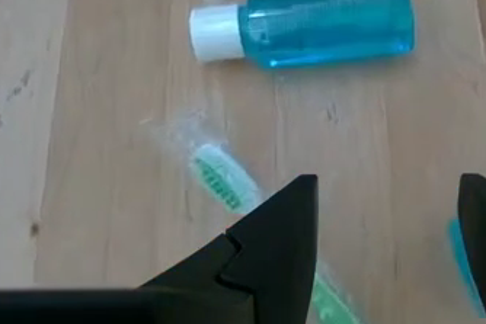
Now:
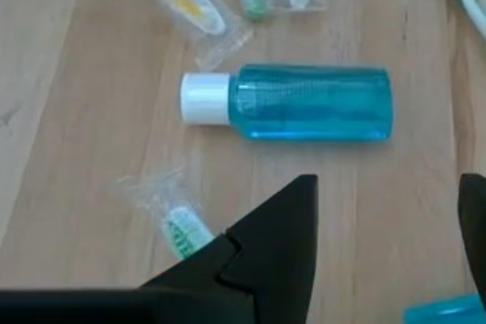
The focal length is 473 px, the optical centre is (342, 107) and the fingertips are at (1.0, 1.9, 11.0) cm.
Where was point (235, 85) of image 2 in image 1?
[244, 15]
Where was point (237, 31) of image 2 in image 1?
out of view
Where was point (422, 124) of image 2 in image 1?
[448, 32]
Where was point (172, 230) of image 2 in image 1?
[201, 167]
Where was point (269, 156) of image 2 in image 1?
[291, 83]
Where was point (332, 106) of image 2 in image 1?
[349, 25]
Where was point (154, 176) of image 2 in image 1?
[178, 115]
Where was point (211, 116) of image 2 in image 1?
[225, 51]
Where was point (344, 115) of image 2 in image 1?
[362, 32]
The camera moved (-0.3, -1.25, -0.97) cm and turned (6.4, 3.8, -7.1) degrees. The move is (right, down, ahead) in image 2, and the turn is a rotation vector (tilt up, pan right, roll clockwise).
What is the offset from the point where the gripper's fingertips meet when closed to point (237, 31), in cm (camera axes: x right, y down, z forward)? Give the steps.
Same point in image 1: out of view, so can't triangulate
Depth ≈ 23.1 cm
Right of the camera = (x - centre x) * depth / focal length = (237 - 342) * 23.1 / 473 = -5.1 cm
Down from the camera = (y - centre y) * depth / focal length = (31 - 107) * 23.1 / 473 = -3.7 cm
From the fingertips = (right, down, depth) - fingertips = (-5.1, -3.7, 23.1) - (1.0, 1.9, 11.0) = (-6.1, -5.6, 12.1) cm
Between the fingers? no
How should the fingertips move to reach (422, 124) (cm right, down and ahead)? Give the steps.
Same point in image 1: (448, 32)
Lens distortion: small
Without the rotation = (448, 32) rotated by (-6.4, -3.8, 7.1) degrees = (420, 97)
Parallax in y = 97 - 124 = -27 px
Pixels from centre = 97 - 107 = -10 px
Depth = (focal length * move down - pixels from centre * move ahead) / parallax = (473 * (-1.25) - (-10) * (-0.97)) / (-27) = (-591.25 - 9.7) / (-27) = -600.95 / (-27) = 22.3 cm
Right of the camera = (x - centre x) * depth / focal length = (422 - 342) * 22.3 / 473 = 3.8 cm
Down from the camera = (y - centre y) * depth / focal length = (124 - 107) * 22.3 / 473 = 0.8 cm
From the fingertips = (right, down, depth) - fingertips = (3.8, 0.8, 22.3) - (1.0, 1.9, 11.0) = (2.8, -1.1, 11.3) cm
Between the fingers? no
